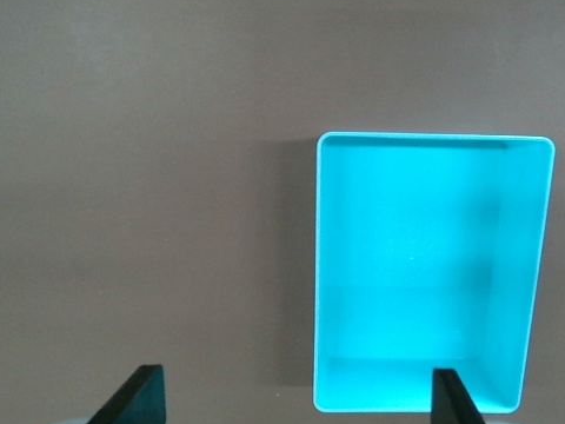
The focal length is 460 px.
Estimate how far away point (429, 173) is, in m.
0.563
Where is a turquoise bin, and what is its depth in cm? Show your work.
Pixel: (430, 219)
Edges: (315, 271), (537, 274)
Size in pixels = √((537 - 315)² + (274 - 271)²) = 222 px
Physical size ≈ 26.1 cm
Depth = focal length × physical size / size in pixels = 460 × 26.1 / 222 = 54.1 cm
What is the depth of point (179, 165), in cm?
55.7
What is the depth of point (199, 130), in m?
0.548
